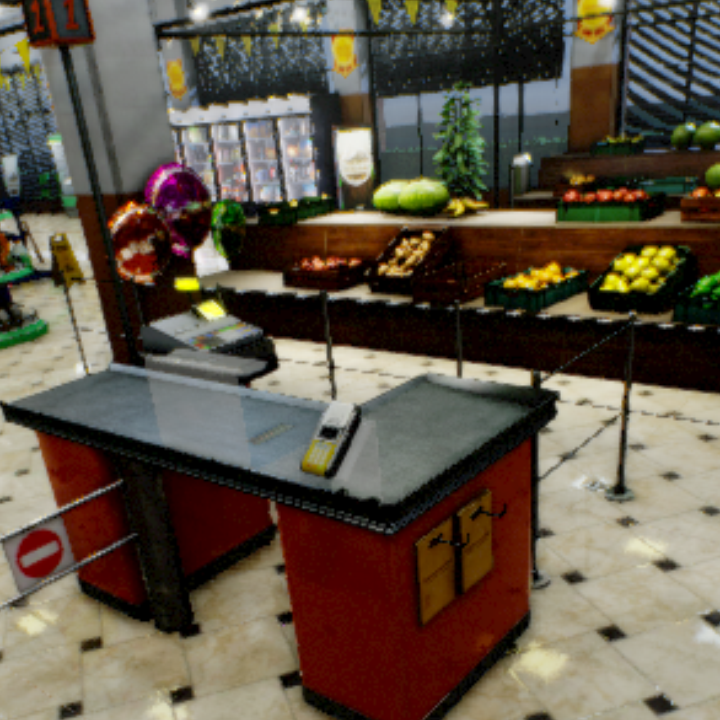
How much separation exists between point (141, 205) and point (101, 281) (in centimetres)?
70

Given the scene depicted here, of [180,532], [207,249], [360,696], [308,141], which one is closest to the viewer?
[360,696]

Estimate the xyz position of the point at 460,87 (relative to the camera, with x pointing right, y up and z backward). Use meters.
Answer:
(1.73, 4.49, -14.91)

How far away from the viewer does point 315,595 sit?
256 centimetres

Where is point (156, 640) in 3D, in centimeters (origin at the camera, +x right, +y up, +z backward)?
(-91, -125, -331)

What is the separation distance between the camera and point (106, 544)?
11.1ft

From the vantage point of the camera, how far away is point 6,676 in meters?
3.14

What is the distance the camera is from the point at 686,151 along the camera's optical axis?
41.6 ft

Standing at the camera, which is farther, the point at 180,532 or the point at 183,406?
the point at 180,532

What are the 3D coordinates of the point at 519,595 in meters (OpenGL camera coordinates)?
(0.64, -0.95, -3.02)

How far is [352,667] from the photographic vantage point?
2.54 meters

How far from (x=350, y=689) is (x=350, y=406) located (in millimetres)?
1097

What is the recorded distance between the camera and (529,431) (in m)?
2.85

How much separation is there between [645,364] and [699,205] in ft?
4.59

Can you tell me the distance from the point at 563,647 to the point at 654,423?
8.30 feet

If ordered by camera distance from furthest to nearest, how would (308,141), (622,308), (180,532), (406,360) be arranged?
(308,141)
(406,360)
(622,308)
(180,532)

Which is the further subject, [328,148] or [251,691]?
[328,148]

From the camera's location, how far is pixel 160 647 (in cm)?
325

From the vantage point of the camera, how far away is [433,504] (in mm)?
2394

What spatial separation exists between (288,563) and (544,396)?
1.17m

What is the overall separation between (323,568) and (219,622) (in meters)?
1.16

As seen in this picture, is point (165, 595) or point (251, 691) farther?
point (165, 595)

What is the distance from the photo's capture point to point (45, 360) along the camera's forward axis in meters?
8.28
